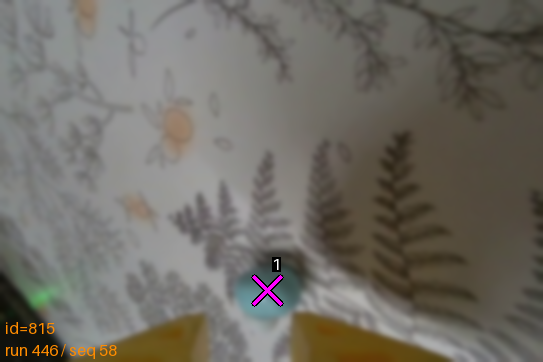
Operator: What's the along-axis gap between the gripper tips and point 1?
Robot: 1.5 centimeters
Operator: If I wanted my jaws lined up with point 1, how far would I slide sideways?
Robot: 0.5 centimeters right
